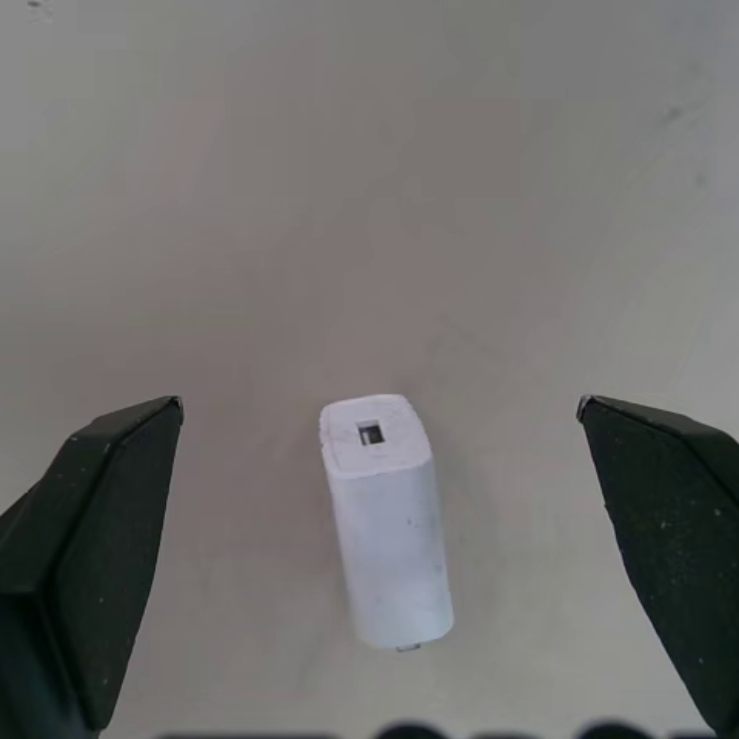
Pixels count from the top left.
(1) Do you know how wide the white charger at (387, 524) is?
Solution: I'd estimate 0.9 inches.
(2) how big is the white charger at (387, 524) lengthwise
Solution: It's 2.2 inches long.
